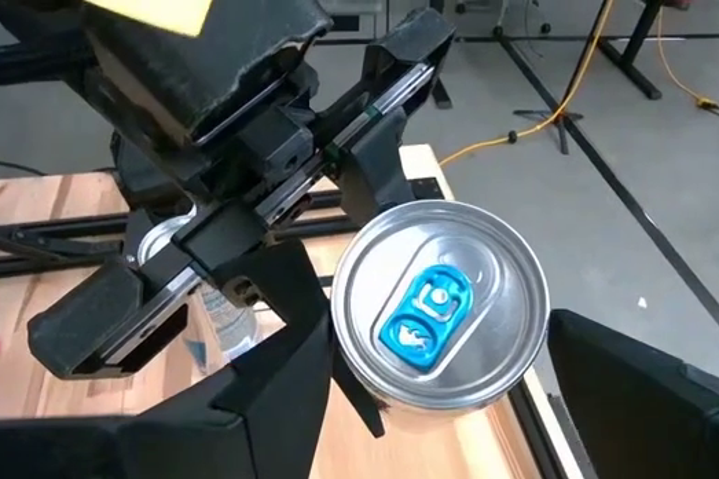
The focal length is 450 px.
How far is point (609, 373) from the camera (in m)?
0.08
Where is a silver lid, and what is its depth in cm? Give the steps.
Pixel: (432, 238)
Edges: (332, 305), (549, 305)
Size in the image = 549 - 332 = 217 px
Real size ≈ 5.1 cm
Distance from the camera = focal length * real size / size in the image = 450 * 5.1 / 217 = 10.6 cm
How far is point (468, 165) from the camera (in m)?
2.12
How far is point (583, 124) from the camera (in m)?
2.43
